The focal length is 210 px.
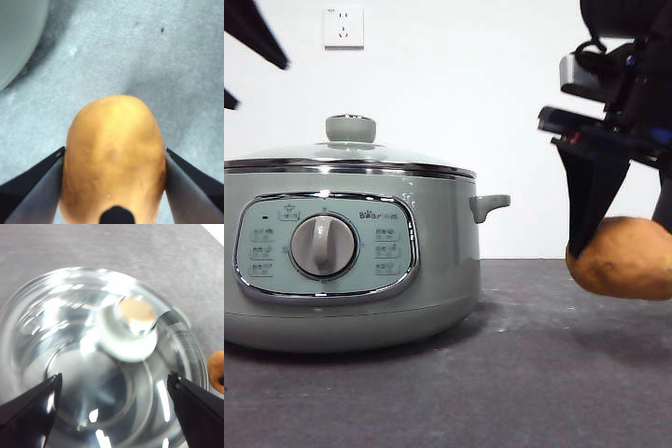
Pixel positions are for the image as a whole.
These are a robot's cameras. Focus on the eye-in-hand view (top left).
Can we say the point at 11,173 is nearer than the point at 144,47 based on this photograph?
No

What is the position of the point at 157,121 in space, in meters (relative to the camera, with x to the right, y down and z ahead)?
(0.044, 0.009, 0.201)

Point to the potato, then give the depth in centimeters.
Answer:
(114, 159), 9.0 centimeters

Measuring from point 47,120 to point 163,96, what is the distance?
11.9 centimetres

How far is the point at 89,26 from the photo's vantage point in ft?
0.68

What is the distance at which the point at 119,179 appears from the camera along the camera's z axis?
0.287 feet

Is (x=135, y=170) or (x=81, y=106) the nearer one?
(x=135, y=170)

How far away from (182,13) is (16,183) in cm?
19.1

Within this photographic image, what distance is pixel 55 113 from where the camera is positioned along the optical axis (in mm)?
217

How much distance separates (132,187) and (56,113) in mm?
148

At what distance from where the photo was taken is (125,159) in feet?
0.30

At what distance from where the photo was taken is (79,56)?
0.693 ft

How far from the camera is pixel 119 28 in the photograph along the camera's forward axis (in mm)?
204

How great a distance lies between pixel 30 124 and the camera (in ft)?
0.73

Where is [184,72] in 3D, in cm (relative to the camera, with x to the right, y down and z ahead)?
(6.7, -3.7, 19.5)

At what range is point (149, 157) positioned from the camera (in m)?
0.10

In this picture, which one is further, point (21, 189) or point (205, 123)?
point (205, 123)

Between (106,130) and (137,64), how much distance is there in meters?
0.12
